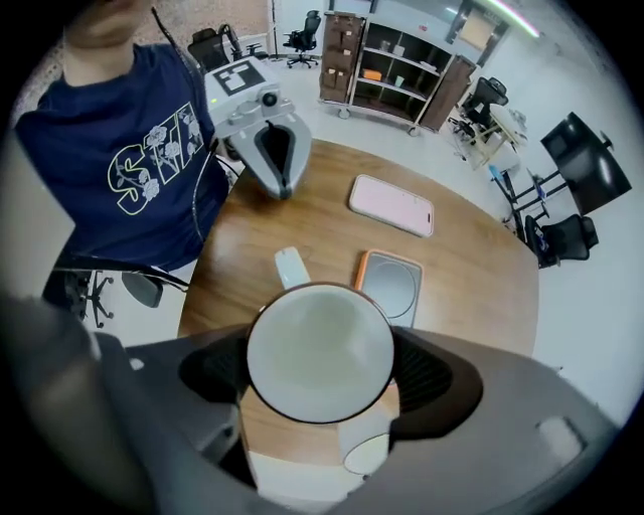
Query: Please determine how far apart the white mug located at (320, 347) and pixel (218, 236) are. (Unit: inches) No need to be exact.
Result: 9
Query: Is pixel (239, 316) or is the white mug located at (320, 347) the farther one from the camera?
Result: pixel (239, 316)
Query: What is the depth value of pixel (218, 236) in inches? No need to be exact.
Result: 8
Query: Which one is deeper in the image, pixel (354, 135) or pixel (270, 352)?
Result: pixel (354, 135)
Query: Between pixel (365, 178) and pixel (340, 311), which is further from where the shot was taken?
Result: pixel (365, 178)
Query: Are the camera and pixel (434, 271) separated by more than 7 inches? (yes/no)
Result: Yes
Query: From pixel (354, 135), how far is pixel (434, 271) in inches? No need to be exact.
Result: 63
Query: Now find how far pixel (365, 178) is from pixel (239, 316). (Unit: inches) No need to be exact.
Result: 12
